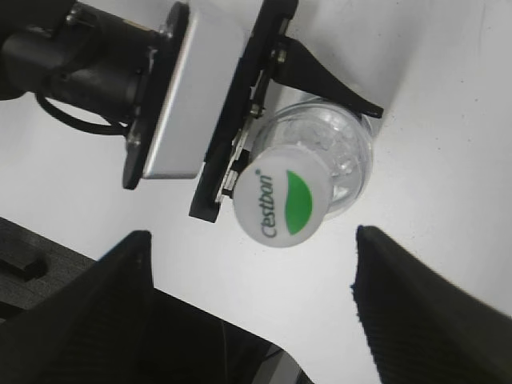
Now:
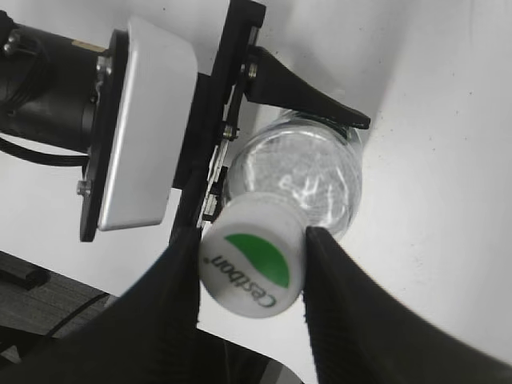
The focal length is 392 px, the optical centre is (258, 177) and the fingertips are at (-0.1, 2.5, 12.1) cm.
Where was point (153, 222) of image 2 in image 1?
[189, 175]
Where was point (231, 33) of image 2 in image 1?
[264, 23]
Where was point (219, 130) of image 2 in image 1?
[247, 108]
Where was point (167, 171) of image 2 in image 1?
[209, 128]
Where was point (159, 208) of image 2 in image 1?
[196, 163]
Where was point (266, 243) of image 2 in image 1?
[299, 178]
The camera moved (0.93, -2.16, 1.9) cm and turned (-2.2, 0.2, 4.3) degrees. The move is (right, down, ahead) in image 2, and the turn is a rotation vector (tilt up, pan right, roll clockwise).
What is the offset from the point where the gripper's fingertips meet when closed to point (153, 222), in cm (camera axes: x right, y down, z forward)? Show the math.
Match in image 1: (189, 175)
Lens distortion: small
With the camera's turn undone = (189, 175) rotated by (2.2, -0.2, -4.3) degrees = (187, 165)
Parallax in y = 165 - 222 = -57 px
Pixels from centre = 165 - 177 = -12 px
Depth = (focal length * move down - pixels from centre * move ahead) / parallax = (392 * (-2.16) - (-12) * 1.9) / (-57) = (-846.72 - (-22.8)) / (-57) = -823.92 / (-57) = 14.5 cm
Right of the camera = (x - centre x) * depth / focal length = (153 - 258) * 14.5 / 392 = -3.9 cm
Down from the camera = (y - centre y) * depth / focal length = (222 - 177) * 14.5 / 392 = 1.7 cm
Offset = (right, down, depth) - fingertips = (-3.9, 1.7, 14.5) - (-0.1, 2.5, 12.1) = (-3.8, -0.8, 2.4) cm
Between the fingers? no
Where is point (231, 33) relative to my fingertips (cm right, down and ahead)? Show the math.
Match in image 1: (264, 23)
Lens distortion: small
With the camera's turn undone = (264, 23) rotated by (2.2, -0.2, -4.3) degrees = (250, 5)
Parallax in y = 5 - 33 = -28 px
Pixels from centre = 5 - 177 = -172 px
Depth = (focal length * move down - pixels from centre * move ahead) / parallax = (392 * (-2.16) - (-172) * 1.9) / (-28) = (-846.72 - (-326.8)) / (-28) = -519.92 / (-28) = 18.6 cm
Right of the camera = (x - centre x) * depth / focal length = (231 - 258) * 18.6 / 392 = -1.3 cm
Down from the camera = (y - centre y) * depth / focal length = (33 - 177) * 18.6 / 392 = -6.8 cm
Offset = (right, down, depth) - fingertips = (-1.3, -6.8, 18.6) - (-0.1, 2.5, 12.1) = (-1.2, -9.3, 6.5) cm
Between the fingers? no
